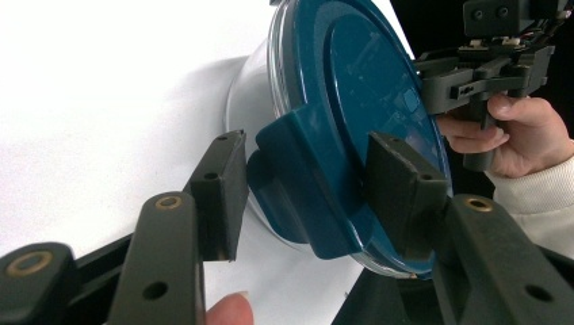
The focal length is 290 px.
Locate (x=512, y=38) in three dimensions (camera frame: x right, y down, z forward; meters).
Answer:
(0.171, -0.094, 0.221)

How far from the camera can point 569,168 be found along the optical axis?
0.253 metres

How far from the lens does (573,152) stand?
254 mm

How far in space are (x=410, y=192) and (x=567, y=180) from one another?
282 millimetres

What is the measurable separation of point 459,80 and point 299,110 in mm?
157

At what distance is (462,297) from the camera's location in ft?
0.197

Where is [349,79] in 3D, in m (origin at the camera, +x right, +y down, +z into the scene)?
(0.023, -0.031, 0.109)

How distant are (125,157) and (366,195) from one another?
9.1 cm

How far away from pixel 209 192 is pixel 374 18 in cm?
14.7

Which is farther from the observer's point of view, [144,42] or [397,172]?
[144,42]

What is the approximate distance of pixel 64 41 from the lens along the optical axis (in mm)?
110

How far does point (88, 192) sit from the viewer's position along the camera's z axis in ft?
0.334

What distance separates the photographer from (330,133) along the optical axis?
8.9 cm

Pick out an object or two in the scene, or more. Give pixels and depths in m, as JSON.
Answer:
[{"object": "dark blue lid", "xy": [366, 102], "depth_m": 0.115}]

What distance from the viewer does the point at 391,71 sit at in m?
0.157

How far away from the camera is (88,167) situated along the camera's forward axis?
104 mm

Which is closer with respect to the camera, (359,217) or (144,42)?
(359,217)
